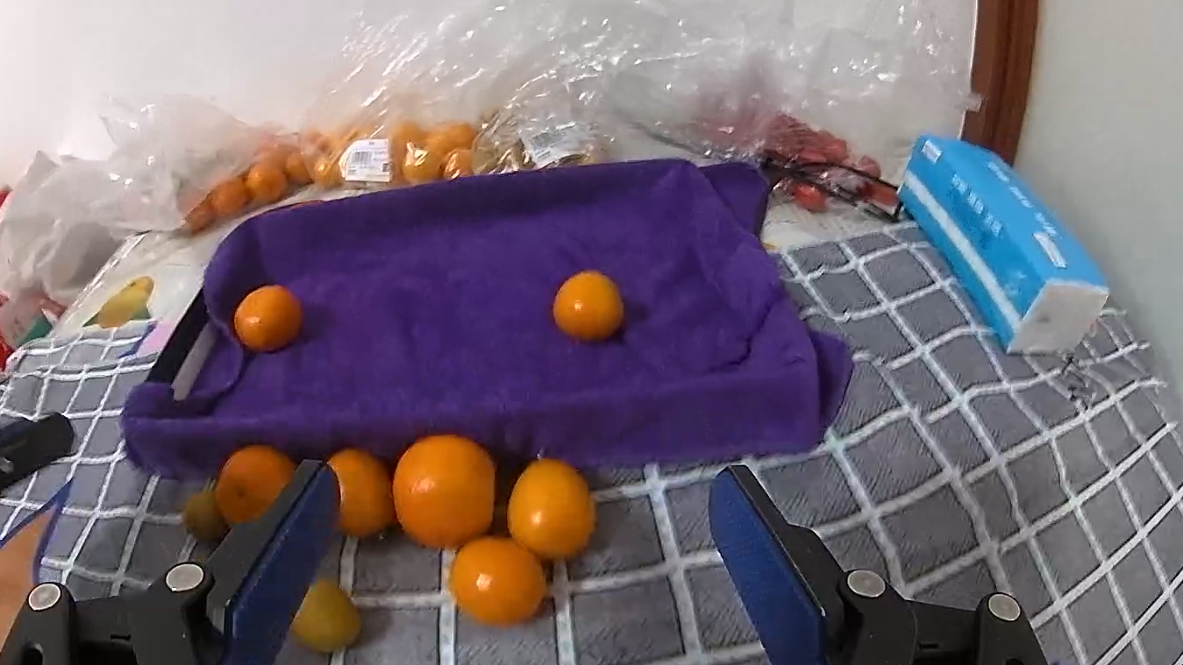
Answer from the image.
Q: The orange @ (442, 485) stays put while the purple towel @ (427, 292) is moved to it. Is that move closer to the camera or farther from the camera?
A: closer
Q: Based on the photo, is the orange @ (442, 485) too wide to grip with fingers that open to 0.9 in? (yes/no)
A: yes
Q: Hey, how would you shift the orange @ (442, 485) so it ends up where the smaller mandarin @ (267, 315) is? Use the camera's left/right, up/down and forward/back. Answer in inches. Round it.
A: 5 in left / 2 in up / 4 in forward
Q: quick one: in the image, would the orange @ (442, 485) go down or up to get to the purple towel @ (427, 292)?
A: up
